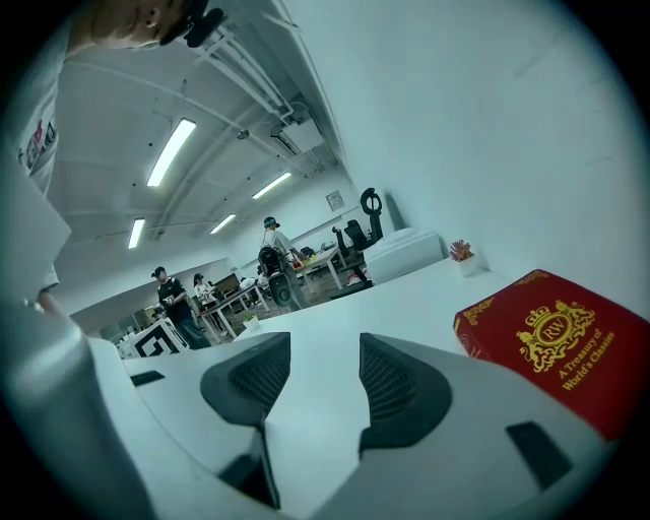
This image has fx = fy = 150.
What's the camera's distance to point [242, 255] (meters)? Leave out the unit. 5.725
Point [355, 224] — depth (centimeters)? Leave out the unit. 392.8
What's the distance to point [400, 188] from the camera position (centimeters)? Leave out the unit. 68.7
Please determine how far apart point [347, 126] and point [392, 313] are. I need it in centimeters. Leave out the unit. 139.2
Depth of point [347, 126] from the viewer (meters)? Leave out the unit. 1.023
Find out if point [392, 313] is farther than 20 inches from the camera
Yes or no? No
